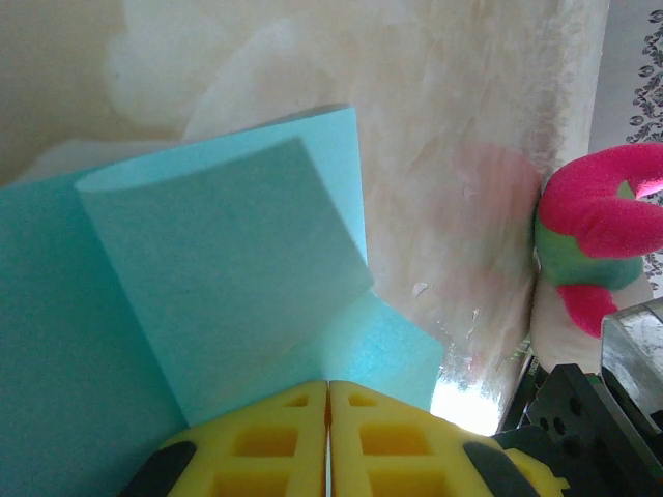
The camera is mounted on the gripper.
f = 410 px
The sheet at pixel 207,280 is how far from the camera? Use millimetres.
The distance between the lens and the sheet at pixel 207,280 is 67 mm.

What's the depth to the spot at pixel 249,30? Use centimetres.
In this image, the depth of the spot at pixel 249,30 is roughly 6.9 cm.

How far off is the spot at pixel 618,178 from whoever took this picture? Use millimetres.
The spot at pixel 618,178 is at a depth of 270 mm.

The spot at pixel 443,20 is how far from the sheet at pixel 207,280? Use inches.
The sheet at pixel 207,280 and the spot at pixel 443,20 are 4.4 in apart.

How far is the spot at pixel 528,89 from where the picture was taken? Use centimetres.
From the lens, the spot at pixel 528,89 is about 22.4 cm away.

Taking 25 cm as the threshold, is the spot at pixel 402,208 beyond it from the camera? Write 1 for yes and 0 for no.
0

